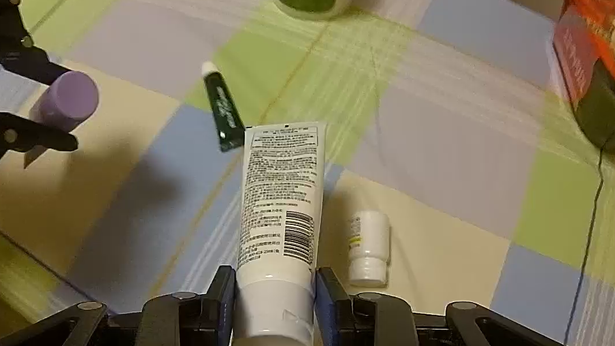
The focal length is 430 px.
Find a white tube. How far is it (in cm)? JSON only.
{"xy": [263, 294], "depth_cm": 12.0}
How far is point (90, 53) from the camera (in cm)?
36.9
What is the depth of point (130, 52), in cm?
36.8
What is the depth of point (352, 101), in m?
0.339
